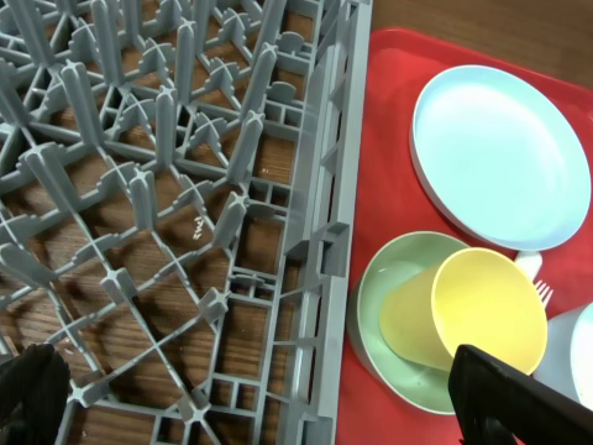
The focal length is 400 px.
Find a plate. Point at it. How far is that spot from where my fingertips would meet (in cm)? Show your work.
Where the fingertips would meet: pixel (255, 366), depth: about 9.5 cm
Plate: pixel (498, 155), depth: about 38.0 cm
Ahead = object depth - fingertip depth = 38.0 - 9.5 = 28.5 cm
Right of the fingertips: about 22.9 cm
Down from the fingertips: about -9.9 cm
Total distance = sqrt(ahead^2 + right^2 + down^2) = sqrt(28.5^2 + 22.9^2 + (-9.9)^2) = 37.9 cm
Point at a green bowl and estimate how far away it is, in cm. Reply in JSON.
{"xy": [419, 249], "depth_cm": 29.8}
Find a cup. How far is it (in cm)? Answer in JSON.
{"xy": [468, 303], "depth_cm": 27.3}
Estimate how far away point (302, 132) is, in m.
0.326
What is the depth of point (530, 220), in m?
0.362
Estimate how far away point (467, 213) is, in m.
0.351
